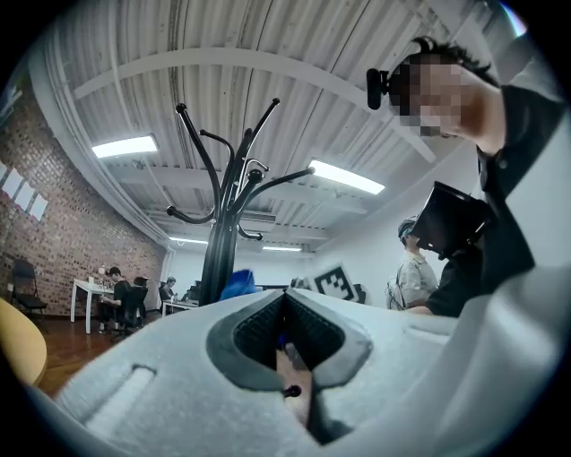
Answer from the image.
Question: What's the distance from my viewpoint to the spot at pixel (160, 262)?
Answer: Approximately 380.0cm

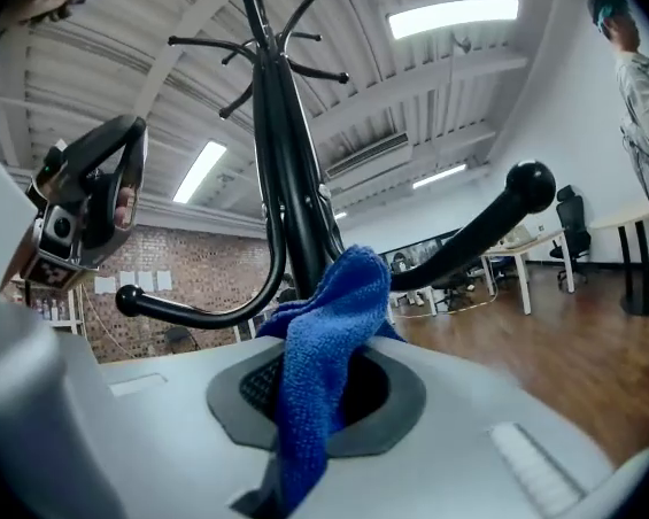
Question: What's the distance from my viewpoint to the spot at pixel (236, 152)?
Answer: Approximately 206.0cm

